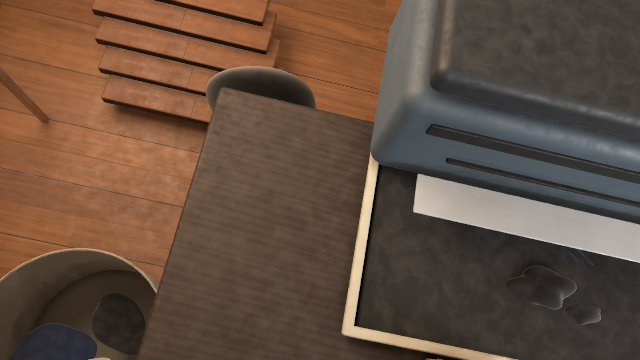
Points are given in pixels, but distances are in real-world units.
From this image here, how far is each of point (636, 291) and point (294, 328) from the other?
1084 mm

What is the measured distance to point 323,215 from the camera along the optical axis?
1.367 m

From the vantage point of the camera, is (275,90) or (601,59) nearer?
(601,59)

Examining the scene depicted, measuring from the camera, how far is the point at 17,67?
2176 mm

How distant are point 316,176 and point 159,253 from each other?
38.19 inches

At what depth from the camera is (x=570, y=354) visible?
4.289ft

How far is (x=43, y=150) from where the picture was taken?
6.759 ft

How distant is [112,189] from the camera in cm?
204.4

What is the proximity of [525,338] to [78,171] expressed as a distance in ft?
6.372

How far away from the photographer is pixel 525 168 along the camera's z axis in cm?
124.3

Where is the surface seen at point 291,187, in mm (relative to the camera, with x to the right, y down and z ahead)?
(-89, 23, 1383)

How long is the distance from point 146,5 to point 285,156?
1280 millimetres

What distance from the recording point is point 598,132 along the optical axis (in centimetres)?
108.3

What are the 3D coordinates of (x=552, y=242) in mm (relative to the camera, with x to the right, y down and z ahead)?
(681, 183, 1299)

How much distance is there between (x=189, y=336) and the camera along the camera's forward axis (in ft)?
3.958

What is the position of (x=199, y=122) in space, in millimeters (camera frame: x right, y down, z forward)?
(-575, -274, 2115)

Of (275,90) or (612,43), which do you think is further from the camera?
(275,90)

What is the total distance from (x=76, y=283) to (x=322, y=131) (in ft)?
4.159

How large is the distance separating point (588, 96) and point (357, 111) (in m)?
1.419

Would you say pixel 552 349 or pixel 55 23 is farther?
pixel 55 23

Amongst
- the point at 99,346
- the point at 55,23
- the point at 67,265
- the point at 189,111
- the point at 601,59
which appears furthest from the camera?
the point at 55,23

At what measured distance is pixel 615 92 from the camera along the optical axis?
101.3cm

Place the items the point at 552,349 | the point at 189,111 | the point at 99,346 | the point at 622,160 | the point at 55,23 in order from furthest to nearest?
the point at 55,23
the point at 189,111
the point at 99,346
the point at 552,349
the point at 622,160
